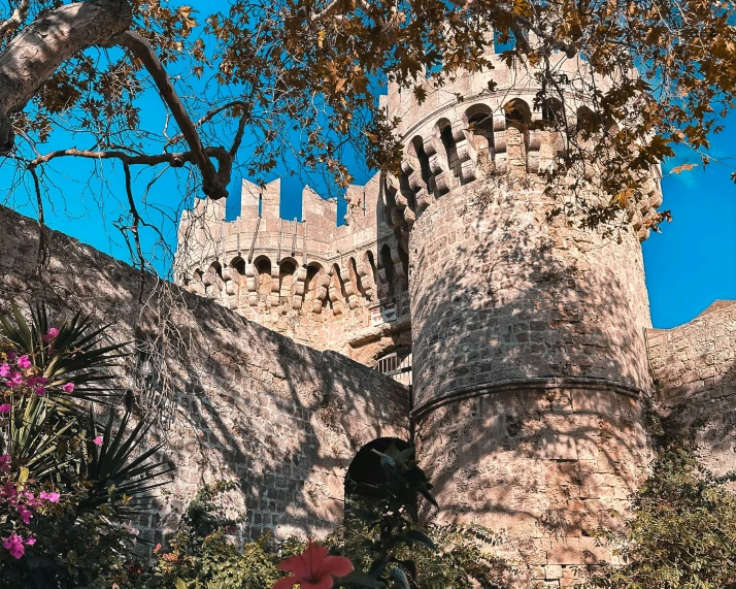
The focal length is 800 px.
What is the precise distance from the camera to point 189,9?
678cm

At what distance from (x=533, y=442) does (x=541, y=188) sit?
10.8ft

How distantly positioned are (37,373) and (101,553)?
140cm

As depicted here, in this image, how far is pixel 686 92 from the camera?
659 centimetres

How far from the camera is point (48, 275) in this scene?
6.90 m

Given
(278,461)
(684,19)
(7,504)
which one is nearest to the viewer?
(7,504)

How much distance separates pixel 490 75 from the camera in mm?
10872

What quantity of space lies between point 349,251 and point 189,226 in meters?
9.98

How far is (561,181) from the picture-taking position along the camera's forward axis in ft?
33.1

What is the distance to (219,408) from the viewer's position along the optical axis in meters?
8.20

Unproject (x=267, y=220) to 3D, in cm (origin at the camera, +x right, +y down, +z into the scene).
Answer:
(-210, -155, 1670)

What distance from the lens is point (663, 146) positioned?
205 inches

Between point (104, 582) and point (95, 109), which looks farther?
point (95, 109)

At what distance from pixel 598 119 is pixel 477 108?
5234 millimetres

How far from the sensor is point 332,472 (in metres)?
9.34

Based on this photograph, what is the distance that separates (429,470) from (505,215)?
335 cm

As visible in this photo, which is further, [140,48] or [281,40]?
[281,40]

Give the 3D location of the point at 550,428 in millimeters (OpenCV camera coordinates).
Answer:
(2081, 1524, 9078)

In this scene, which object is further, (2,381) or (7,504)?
(2,381)

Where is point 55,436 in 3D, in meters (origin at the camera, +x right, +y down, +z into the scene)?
(-1.87, 0.85, 4.77)

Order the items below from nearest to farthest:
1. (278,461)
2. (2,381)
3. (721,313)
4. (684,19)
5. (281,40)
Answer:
1. (2,381)
2. (684,19)
3. (281,40)
4. (278,461)
5. (721,313)

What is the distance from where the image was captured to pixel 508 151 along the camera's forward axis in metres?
10.6

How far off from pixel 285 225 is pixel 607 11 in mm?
10877
